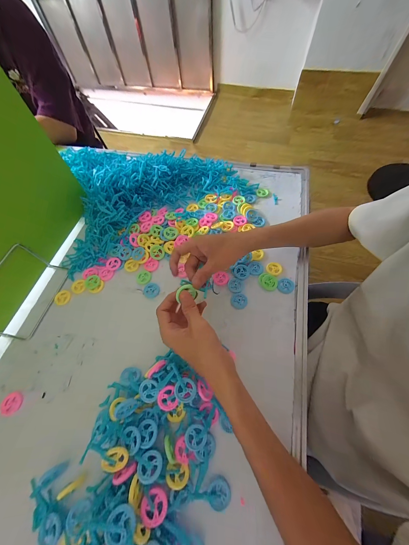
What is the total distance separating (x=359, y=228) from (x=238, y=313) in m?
0.25

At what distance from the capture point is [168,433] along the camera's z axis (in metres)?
0.27

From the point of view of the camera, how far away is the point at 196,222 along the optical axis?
0.44 metres

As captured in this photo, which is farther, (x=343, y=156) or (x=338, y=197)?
(x=343, y=156)

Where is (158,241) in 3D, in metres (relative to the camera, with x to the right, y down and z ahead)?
(-0.096, -0.064, 0.416)

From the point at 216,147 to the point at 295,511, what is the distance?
155.7cm

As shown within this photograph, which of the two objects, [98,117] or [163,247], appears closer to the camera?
[163,247]

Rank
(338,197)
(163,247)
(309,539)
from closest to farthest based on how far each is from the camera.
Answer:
(309,539) < (163,247) < (338,197)

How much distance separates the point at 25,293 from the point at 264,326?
1.649ft

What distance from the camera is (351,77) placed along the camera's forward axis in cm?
133.4

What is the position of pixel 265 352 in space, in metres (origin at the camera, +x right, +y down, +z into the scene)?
(0.099, 0.131, 0.320)

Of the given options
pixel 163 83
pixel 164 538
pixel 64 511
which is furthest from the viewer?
pixel 163 83

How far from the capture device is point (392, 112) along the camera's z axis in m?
1.42

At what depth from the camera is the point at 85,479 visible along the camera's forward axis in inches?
10.26

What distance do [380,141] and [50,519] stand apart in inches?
84.42

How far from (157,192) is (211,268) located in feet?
0.94

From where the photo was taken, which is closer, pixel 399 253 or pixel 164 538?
pixel 164 538

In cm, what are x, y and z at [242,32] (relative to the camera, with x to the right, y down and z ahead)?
(26.5, -165.8, 136.5)

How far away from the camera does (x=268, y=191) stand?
0.49 meters

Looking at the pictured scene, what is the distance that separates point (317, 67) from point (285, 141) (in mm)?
444

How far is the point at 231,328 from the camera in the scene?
343mm

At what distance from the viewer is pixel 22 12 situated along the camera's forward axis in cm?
53.9

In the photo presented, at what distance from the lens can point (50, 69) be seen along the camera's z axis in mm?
611
